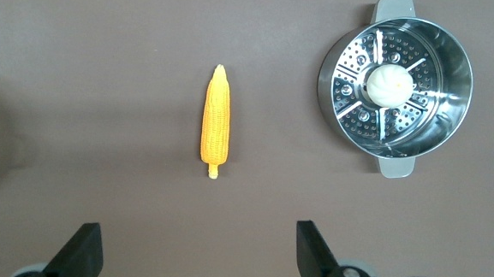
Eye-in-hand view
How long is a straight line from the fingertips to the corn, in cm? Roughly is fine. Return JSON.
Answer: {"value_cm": 43}
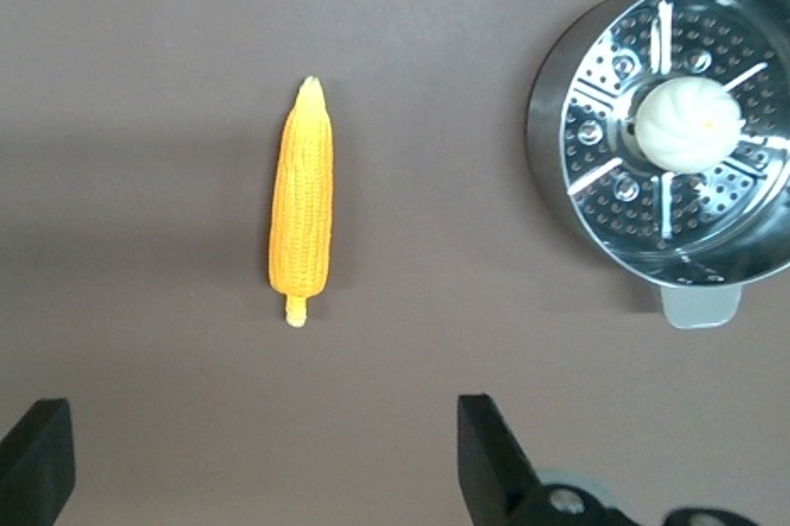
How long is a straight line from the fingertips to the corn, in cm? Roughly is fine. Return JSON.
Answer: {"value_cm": 37}
